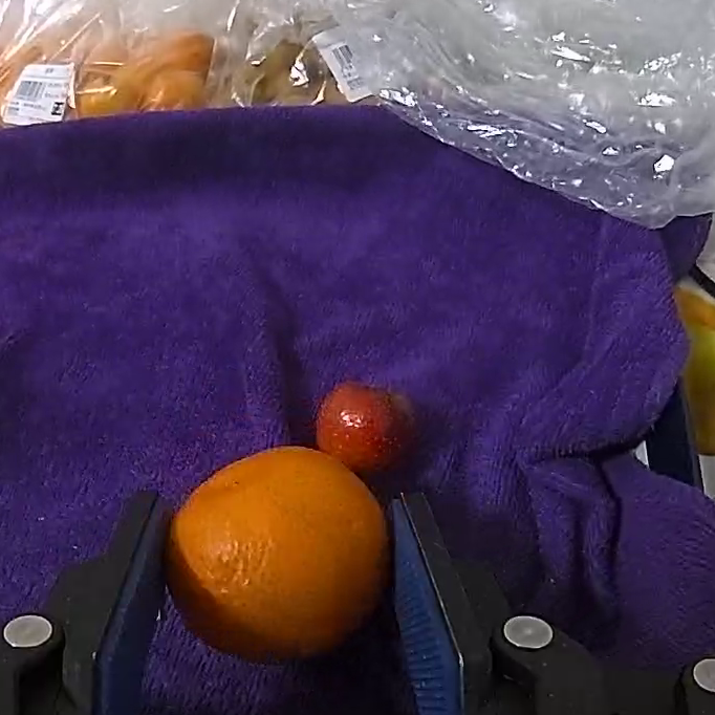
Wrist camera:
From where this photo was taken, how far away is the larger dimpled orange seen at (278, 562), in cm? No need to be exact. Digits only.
9
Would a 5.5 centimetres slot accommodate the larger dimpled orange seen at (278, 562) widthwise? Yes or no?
yes
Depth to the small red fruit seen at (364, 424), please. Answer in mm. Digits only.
140
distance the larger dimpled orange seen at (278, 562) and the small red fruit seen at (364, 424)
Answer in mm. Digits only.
52
